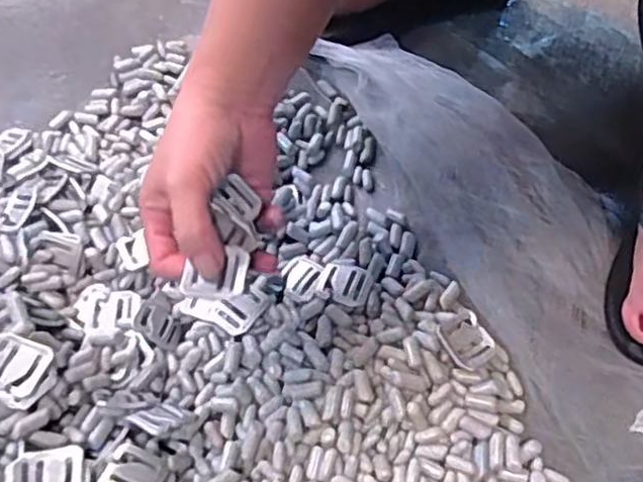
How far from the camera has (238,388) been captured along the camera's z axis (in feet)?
1.401

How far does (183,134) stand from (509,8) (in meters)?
0.362

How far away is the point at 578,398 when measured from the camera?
378 mm

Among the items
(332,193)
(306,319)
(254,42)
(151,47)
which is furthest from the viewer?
(151,47)

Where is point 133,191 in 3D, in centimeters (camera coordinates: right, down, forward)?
(-14.0, -3.9, 52.2)

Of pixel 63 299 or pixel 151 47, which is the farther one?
pixel 151 47

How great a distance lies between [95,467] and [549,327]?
0.898ft

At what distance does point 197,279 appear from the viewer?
0.374 meters

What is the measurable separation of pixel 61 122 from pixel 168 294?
191mm

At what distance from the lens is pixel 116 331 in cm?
46.4

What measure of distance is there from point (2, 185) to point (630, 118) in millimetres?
490

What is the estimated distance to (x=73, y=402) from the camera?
425 millimetres

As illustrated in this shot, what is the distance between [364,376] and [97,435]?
0.159 m

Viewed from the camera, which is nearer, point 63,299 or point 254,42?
point 254,42

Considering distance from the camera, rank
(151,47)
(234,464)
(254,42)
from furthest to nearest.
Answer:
1. (151,47)
2. (234,464)
3. (254,42)

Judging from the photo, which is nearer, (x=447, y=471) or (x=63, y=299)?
(x=447, y=471)

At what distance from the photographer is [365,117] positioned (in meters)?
0.516

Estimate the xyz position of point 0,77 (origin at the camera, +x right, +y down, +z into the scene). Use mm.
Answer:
(-271, -142, 589)

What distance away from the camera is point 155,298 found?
0.478m

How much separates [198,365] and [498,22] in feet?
1.273

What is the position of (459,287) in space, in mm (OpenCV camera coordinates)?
(94, 31, 440)

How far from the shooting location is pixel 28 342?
416 mm

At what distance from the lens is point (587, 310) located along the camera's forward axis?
43.0 cm
